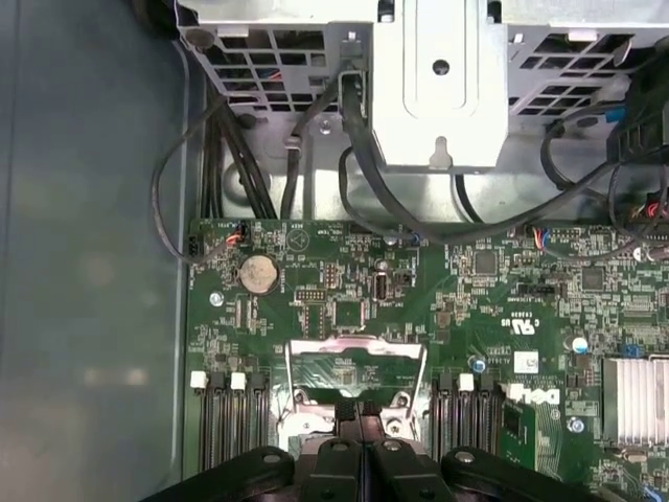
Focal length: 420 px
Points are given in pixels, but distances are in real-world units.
- How long would a straight line from the spot at (642, 217) to the spot at (513, 350) be?
- Approximately 9.9 cm
- How far away from the viewer does the spot at (642, 217) sit?
- Approximately 22.0 cm
- How much more distant from the viewpoint is the spot at (407, 163) than the spot at (367, 456)?
- Approximately 3.0 cm
- What is the distance between the camera and the spot at (181, 460)?
- Approximately 22.2 cm
